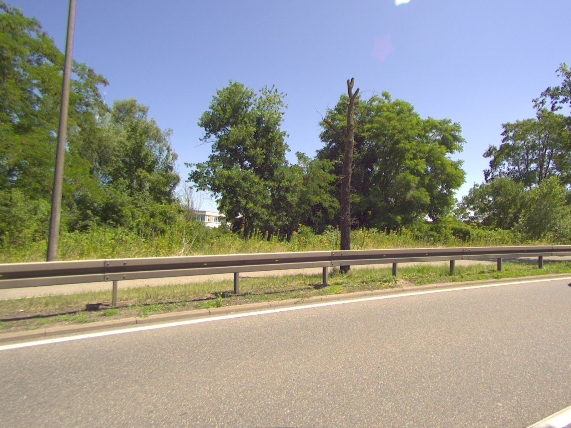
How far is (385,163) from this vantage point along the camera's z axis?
24.9 metres

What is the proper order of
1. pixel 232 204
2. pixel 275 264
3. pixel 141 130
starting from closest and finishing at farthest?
pixel 275 264 < pixel 232 204 < pixel 141 130

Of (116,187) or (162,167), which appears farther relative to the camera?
(162,167)

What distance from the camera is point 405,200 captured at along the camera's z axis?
79.6 ft

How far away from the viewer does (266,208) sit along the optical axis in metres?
20.7

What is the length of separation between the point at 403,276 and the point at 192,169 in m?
14.4

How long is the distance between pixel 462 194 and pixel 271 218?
68.4 ft

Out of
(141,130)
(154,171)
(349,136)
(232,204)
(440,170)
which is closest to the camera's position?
(349,136)

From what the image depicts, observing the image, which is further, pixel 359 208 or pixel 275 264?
pixel 359 208

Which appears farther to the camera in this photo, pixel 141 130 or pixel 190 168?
pixel 141 130

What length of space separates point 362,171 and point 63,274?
75.0ft

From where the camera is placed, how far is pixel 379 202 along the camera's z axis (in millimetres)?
23265

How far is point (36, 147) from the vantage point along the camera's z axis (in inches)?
592

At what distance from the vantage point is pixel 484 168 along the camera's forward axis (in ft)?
133

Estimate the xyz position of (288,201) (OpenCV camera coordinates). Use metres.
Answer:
(0.18, -0.75, 22.30)

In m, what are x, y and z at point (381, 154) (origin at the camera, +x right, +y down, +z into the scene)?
(6.73, -4.01, 24.66)

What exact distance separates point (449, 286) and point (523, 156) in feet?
122

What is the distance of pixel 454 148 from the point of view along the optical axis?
90.8ft

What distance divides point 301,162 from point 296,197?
3709mm

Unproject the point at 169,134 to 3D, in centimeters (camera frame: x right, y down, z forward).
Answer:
(-930, -617, 2828)

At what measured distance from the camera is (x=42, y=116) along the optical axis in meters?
17.0

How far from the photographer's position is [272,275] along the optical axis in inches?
327

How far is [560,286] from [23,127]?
829 inches
